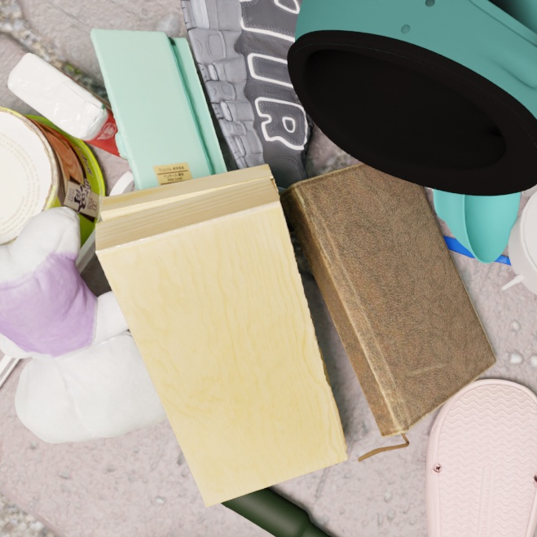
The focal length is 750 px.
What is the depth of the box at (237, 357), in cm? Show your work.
Edges: (177, 182), (261, 489)
True span ≈ 24.5 cm
Span in pixels = √((261 - 177)² + (489 - 182)²) = 318 px
Distance from the camera = focal length · true span / span in pixels = 750 · 24.5 / 318 = 57.8 cm
